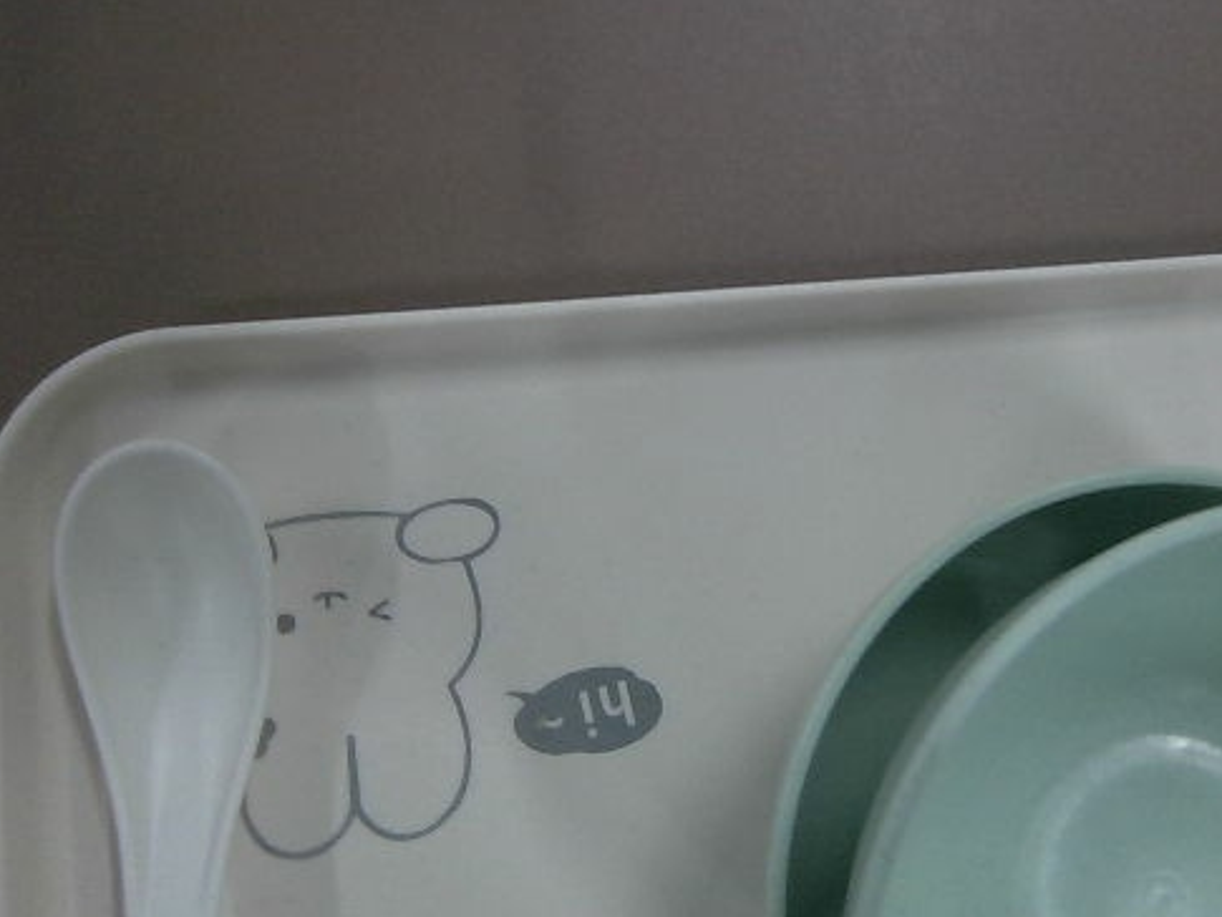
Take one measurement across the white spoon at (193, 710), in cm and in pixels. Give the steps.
Actual span ≈ 2.9 cm
Edges: (87, 715), (261, 707)
Span in pixels = √((261 − 87)² + (715 − 707)²) = 174 px
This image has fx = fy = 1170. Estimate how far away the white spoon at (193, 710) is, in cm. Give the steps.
Depth = focal length × actual span ÷ span in pixels = 1170 × 2.9 ÷ 174 = 19.5 cm
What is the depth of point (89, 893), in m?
0.211
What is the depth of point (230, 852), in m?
0.217
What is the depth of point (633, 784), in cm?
23.1
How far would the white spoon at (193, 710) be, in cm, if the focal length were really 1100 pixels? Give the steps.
Depth = focal length × actual span ÷ span in pixels = 1100 × 2.9 ÷ 174 = 18.3 cm
